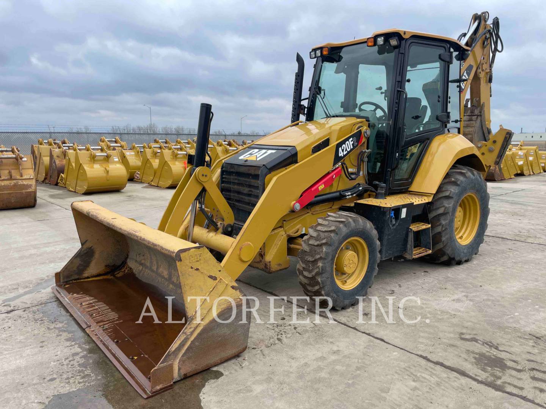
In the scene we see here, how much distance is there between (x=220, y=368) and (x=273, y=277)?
2.03 m

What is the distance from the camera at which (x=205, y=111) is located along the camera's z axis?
153 inches

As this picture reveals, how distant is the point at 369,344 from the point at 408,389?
1.98 ft

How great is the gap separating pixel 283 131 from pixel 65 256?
139 inches

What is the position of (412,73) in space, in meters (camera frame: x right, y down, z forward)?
(1.58, -1.48, 4.73)

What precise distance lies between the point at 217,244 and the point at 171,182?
32.1ft

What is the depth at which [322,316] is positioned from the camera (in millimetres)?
3844

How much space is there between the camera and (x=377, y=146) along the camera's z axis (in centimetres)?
473

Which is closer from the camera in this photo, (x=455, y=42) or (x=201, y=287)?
(x=201, y=287)

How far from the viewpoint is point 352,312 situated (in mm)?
3955

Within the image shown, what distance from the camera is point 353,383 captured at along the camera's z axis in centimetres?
282

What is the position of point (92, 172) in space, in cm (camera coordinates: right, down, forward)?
(-516, -92, 1198)

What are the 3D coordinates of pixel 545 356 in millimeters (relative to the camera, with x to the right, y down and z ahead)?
(2079, 1159, 3193)

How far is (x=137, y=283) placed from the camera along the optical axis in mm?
4250

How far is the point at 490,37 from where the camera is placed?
710cm

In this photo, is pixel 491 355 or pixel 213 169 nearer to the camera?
pixel 491 355

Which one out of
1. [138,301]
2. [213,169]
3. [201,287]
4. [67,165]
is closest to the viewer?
[201,287]

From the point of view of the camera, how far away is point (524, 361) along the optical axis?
311 centimetres

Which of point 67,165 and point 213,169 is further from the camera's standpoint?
point 67,165

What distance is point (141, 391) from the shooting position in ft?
8.89

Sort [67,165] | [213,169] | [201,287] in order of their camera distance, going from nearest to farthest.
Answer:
[201,287]
[213,169]
[67,165]

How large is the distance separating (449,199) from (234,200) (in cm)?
255

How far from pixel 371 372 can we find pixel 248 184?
2101mm
